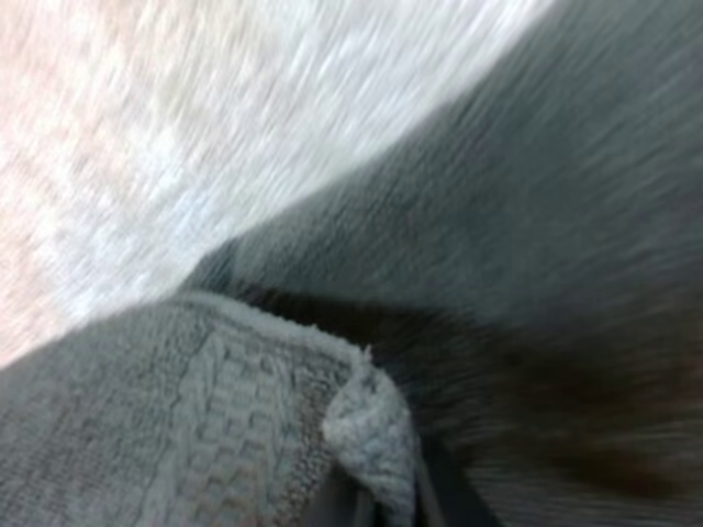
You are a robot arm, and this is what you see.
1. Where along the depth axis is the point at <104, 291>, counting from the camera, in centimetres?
Looking through the camera, the point at <104, 291> is about 24.7 centimetres away.
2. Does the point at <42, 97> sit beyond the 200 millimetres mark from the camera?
Yep
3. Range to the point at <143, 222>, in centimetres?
Measured from the camera, the point at <143, 222> is 23.7 centimetres away.
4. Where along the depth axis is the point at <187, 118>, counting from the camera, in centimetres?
From the viewpoint of this photo, the point at <187, 118> is 22.6 centimetres away.
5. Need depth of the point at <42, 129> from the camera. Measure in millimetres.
From where the picture was taken, the point at <42, 129> is about 255 millimetres away.
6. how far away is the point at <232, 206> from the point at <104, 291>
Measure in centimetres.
Measured point to point, the point at <104, 291> and the point at <232, 206> are 6.4 centimetres apart.
